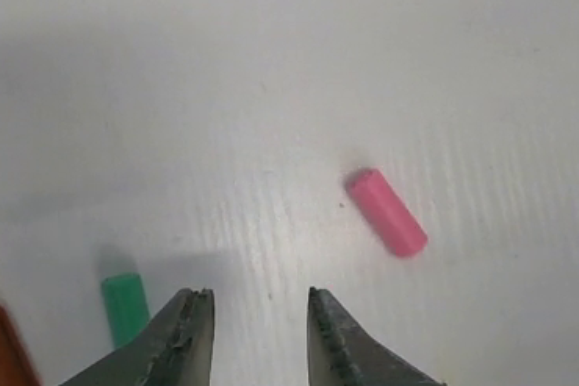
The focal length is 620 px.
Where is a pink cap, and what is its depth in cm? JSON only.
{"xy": [368, 186], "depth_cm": 20.2}
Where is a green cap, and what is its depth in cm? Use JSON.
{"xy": [124, 296], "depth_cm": 18.1}
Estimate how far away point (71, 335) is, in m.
0.19
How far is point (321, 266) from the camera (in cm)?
20.4
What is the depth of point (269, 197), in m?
0.20
